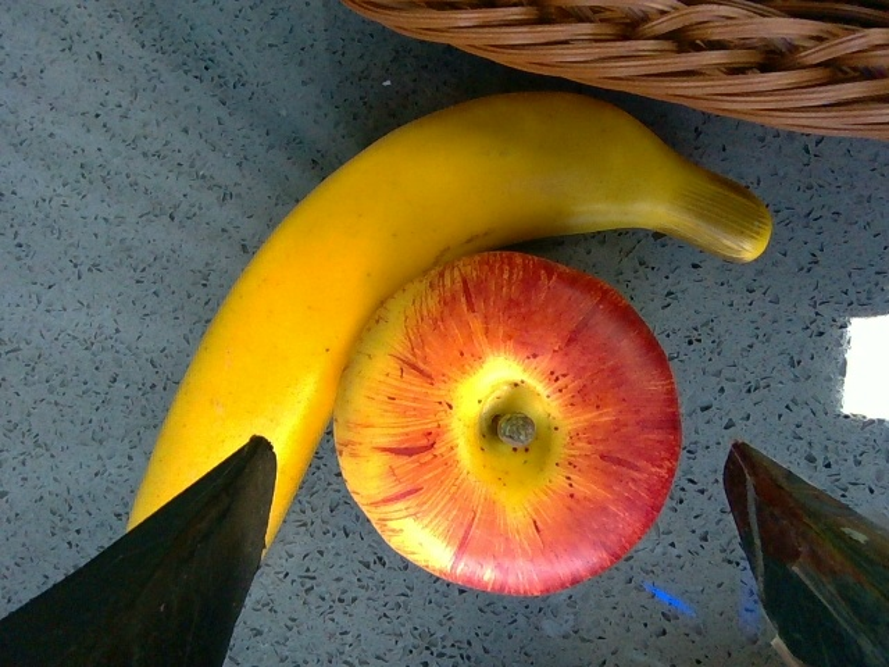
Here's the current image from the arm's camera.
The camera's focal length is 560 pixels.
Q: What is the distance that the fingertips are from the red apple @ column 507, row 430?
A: 0.6 centimetres.
